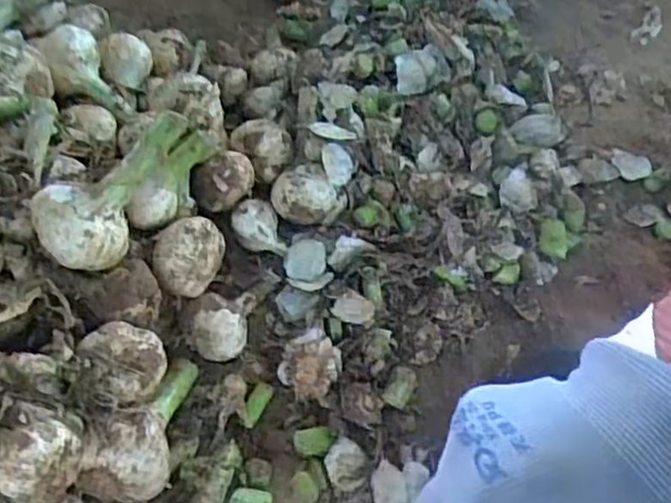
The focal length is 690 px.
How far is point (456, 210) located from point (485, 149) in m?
0.06

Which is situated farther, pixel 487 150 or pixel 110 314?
pixel 487 150

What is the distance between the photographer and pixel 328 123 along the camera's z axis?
546 millimetres

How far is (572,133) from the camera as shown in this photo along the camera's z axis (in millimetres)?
629

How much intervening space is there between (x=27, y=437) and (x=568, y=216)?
450mm

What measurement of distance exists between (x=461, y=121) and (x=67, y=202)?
33.5cm

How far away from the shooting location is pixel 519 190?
58.0cm

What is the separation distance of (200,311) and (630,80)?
0.52 meters

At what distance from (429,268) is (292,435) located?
16.8 cm

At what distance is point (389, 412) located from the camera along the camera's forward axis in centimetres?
49.7

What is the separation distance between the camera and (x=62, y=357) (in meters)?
0.40

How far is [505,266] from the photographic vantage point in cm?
55.6

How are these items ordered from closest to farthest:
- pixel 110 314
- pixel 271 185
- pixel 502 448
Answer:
pixel 502 448 → pixel 110 314 → pixel 271 185

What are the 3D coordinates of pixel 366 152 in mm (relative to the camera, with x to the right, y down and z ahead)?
(25, -80, 554)

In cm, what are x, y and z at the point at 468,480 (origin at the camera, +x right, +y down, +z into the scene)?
(4.8, 8.3, 24.9)

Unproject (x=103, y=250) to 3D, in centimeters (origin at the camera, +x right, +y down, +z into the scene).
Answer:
(-13.9, -0.1, 41.1)

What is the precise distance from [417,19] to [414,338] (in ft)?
1.09

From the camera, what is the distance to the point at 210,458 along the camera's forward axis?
45.2 centimetres

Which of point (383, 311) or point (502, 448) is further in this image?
point (383, 311)

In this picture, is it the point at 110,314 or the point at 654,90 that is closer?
the point at 110,314

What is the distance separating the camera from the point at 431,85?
1.984ft

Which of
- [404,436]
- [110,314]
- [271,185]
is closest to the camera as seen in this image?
[110,314]

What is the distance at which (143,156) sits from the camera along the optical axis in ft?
1.36
